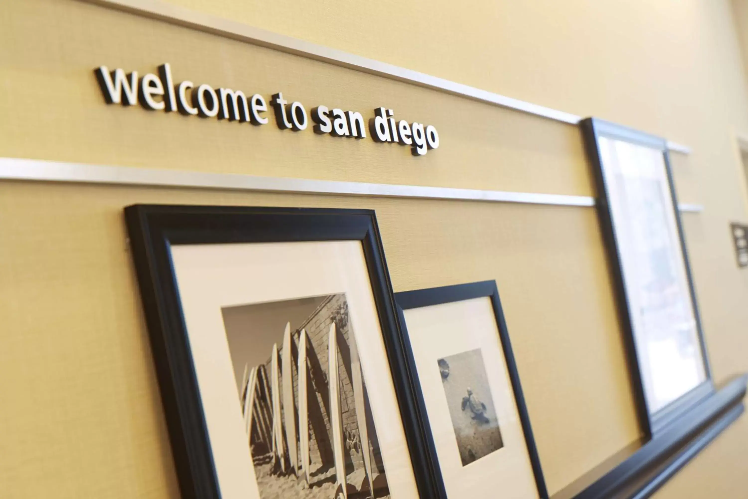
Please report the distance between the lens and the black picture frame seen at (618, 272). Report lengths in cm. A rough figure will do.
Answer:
240 centimetres
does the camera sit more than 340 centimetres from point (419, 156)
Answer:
no
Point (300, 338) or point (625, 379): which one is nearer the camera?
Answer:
point (300, 338)
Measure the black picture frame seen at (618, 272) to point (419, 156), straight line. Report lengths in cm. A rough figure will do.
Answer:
75 centimetres
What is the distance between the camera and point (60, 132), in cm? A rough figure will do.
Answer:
143 centimetres
